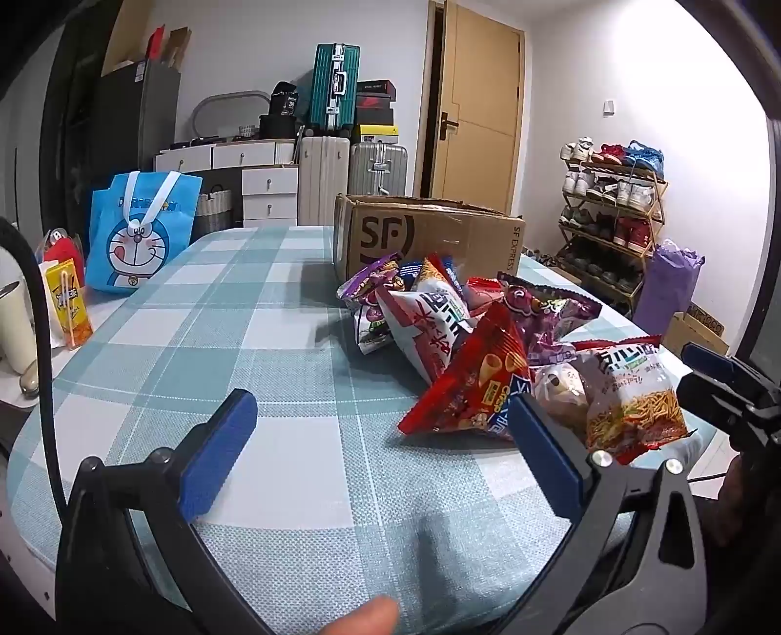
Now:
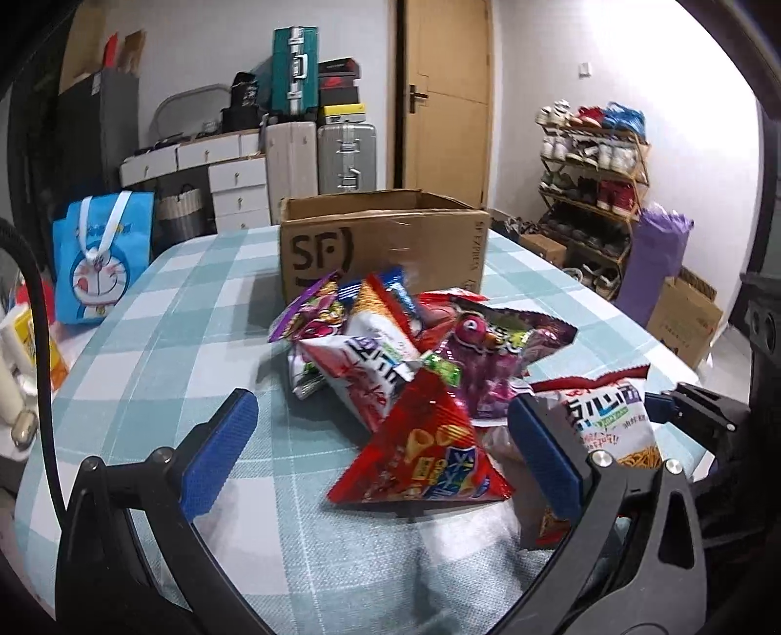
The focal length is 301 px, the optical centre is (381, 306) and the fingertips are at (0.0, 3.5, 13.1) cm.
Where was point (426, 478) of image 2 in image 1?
[492, 404]
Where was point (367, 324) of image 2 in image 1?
[435, 286]
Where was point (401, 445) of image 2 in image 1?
[475, 369]
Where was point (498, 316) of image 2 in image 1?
[538, 293]
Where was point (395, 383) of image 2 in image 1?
[457, 335]
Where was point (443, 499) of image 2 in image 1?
[501, 432]
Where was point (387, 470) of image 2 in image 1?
[460, 393]
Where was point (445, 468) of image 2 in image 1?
[508, 396]
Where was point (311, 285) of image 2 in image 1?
[374, 262]
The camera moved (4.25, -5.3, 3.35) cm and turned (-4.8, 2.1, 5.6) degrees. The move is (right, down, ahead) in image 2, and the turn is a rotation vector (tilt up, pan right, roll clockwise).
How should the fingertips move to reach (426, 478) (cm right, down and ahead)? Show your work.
In image 1: (492, 404)
Lens distortion: too large to triangulate
Depth ≈ 13.7 cm
Right of the camera ≈ 2.4 cm
Down from the camera ≈ 9.0 cm
From the fingertips = (right, down, depth) − fingertips = (2.4, 9.0, 13.7) − (0.0, 3.5, 13.1) = (2.4, 5.5, 0.6) cm
Between the fingers? no
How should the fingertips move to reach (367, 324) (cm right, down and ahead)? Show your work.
In image 1: (435, 286)
Lens distortion: small
Corrected for the turn = (435, 286) rotated by (4.8, -2.1, -5.6) degrees = (421, 256)
Parallax in y = 256 − 324 = -68 px
Pixels from centre = 256 − 306 = -50 px
Depth = (focal length × move down − pixels from centre × move ahead) ÷ parallax = (301 × (-5.3) − (-50) × 3.35) ÷ (-68) = (-1595.3 − (-167.5)) ÷ (-68) = -1427.8 ÷ (-68) = 21.0 cm
Right of the camera = (x − centre x) × depth ÷ focal length = (367 − 381) × 21.0 ÷ 301 = -1.0 cm
Down from the camera = (y − centre y) × depth ÷ focal length = (324 − 306) × 21.0 ÷ 301 = 1.3 cm
From the fingertips = (right, down, depth) − fingertips = (-1.0, 1.3, 21.0) − (0.0, 3.5, 13.1) = (-1.0, -2.2, 7.9) cm
Between the fingers? no
